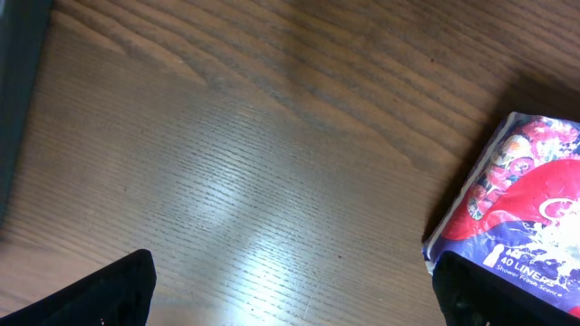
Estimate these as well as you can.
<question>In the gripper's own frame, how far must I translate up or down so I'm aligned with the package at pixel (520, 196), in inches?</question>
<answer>down by 0.8</answer>
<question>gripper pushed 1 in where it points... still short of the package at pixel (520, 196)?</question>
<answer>yes</answer>
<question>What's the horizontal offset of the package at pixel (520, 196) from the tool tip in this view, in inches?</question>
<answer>right by 5.4</answer>
